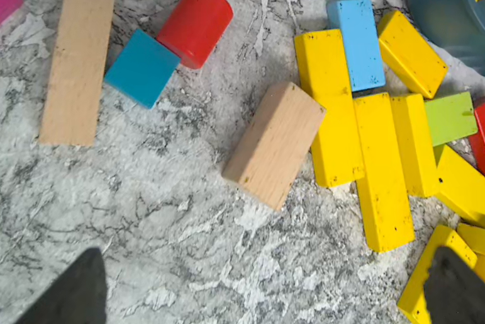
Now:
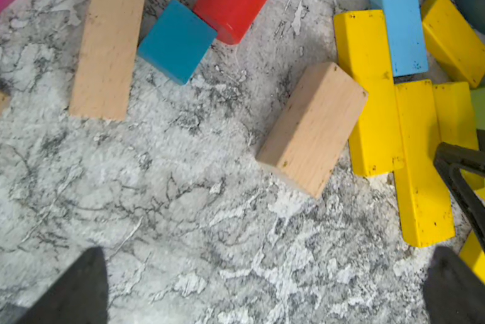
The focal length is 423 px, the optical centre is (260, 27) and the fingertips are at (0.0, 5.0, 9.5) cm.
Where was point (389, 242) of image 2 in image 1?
[353, 248]
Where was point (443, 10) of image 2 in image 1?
[398, 26]
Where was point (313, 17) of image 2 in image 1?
[275, 38]
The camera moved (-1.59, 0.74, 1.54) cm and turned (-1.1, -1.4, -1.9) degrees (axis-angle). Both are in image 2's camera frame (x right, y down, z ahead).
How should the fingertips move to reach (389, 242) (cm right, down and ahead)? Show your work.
Same point in image 1: (353, 248)
Lens distortion: small
Without the rotation = (353, 248) rotated by (1.1, 1.4, 1.9) degrees = (356, 242)
Shift in x = 356 − 389 = -33 px
Pixels from centre = 356 − 260 = 96 px
Depth = (focal length × move right − pixels from centre × move ahead) / shift = (423 × (-1.59) − 96 × 1.54) / (-33) = (-672.57 − 147.84) / (-33) = -820.41 / (-33) = 24.9 cm
Right of the camera ≈ 7.6 cm
Down from the camera ≈ 11.8 cm
Offset = (right, down, depth) − fingertips = (7.6, 11.8, 24.9) − (0.0, 5.0, 9.5) = (7.6, 6.8, 15.4) cm
Is that point where the fingertips would close? no
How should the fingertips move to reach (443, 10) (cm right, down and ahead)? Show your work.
Same point in image 1: (398, 26)
Lens distortion: small
Without the rotation = (398, 26) rotated by (1.1, 1.4, 1.9) degrees = (410, 23)
Shift in x = 410 − 443 = -33 px
Pixels from centre = 410 − 260 = 150 px
Depth = (focal length × move right − pixels from centre × move ahead) / shift = (423 × (-1.59) − 150 × 1.54) / (-33) = (-672.57 − 231) / (-33) = -903.57 / (-33) = 27.4 cm
Right of the camera = (x − centre x) × depth / focal length = (443 − 260) × 27.4 / 423 = 11.9 cm
Down from the camera = (y − centre y) × depth / focal length = (10 − 27) × 27.4 / 423 = -1.1 cm
Offset = (right, down, depth) − fingertips = (11.9, -1.1, 27.4) − (0.0, 5.0, 9.5) = (11.9, -6.1, 17.9) cm
Is that point where the fingertips would close? no
